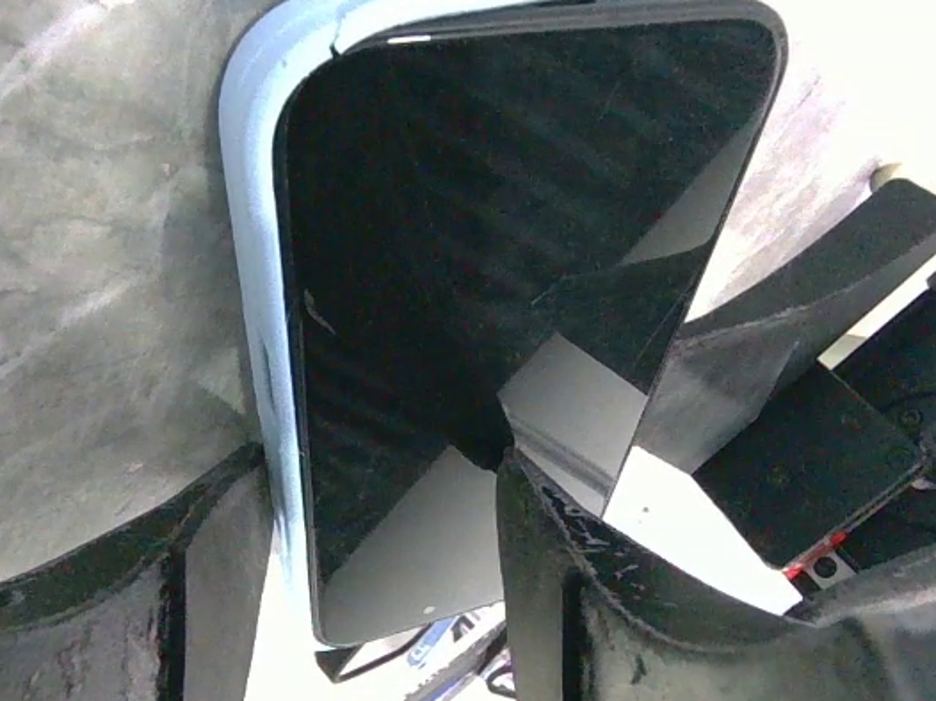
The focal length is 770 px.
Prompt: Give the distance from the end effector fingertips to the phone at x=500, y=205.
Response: Straight-line range from the fingertips to the phone at x=500, y=205: 0.055 m.

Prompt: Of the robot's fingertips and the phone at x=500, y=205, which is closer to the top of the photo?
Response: The phone at x=500, y=205 is closer to the top edge than the robot's fingertips.

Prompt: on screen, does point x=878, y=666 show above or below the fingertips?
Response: In the camera image, point x=878, y=666 is below the fingertips.

